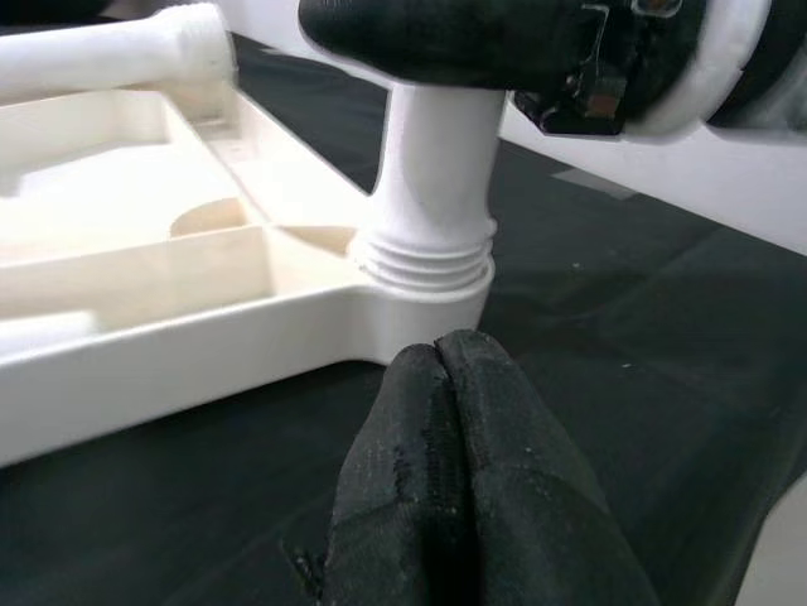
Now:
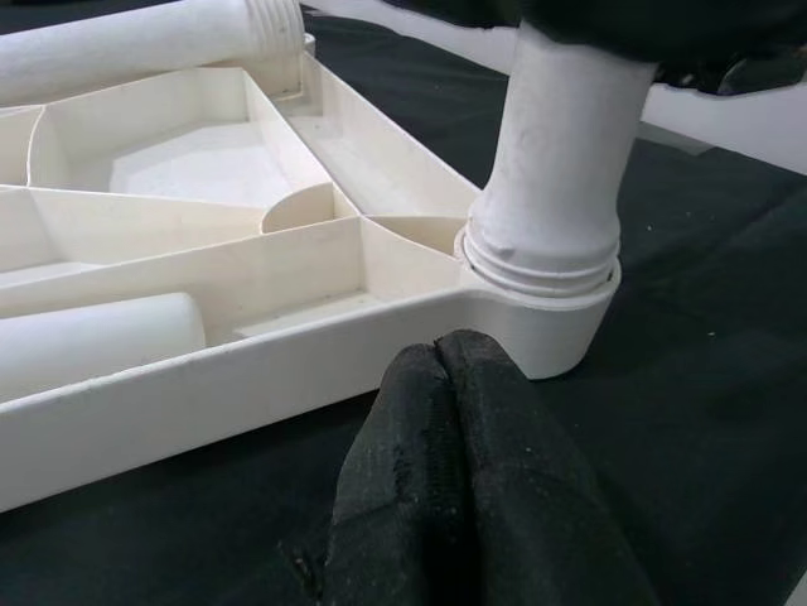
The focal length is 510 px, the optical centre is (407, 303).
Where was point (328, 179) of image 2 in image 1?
[237, 194]
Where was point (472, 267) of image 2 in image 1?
[361, 267]
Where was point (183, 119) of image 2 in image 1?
[102, 138]
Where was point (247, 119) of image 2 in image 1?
[165, 141]
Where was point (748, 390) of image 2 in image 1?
[609, 378]
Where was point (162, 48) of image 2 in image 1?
[81, 69]
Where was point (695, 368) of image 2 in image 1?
[566, 360]
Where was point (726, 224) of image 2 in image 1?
[607, 242]
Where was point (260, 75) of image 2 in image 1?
[182, 100]
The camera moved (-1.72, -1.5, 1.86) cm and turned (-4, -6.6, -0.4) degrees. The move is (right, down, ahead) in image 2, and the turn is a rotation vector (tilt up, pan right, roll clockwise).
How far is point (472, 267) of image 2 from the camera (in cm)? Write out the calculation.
In image 1: (361, 267)
Lens distortion: small
Without the rotation = (361, 267) rotated by (4, 6.6, 0.4) degrees = (420, 231)
Shift in x = 420 - 472 = -52 px
Pixels from centre = 420 - 407 = 13 px
Depth = (focal length · move right - pixels from centre · move ahead) / shift = (510 · (-1.72) - 13 · 1.86) / (-52) = (-877.2 - 24.18) / (-52) = -901.38 / (-52) = 17.3 cm
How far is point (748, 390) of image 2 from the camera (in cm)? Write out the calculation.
In image 1: (609, 378)
Lens distortion: small
Without the rotation = (609, 378) rotated by (4, 6.6, 0.4) degrees = (678, 347)
Shift in x = 678 - 748 = -70 px
Pixels from centre = 678 - 407 = 271 px
Depth = (focal length · move right - pixels from centre · move ahead) / shift = (510 · (-1.72) - 271 · 1.86) / (-70) = (-877.2 - 504.06) / (-70) = -1381.26 / (-70) = 19.7 cm
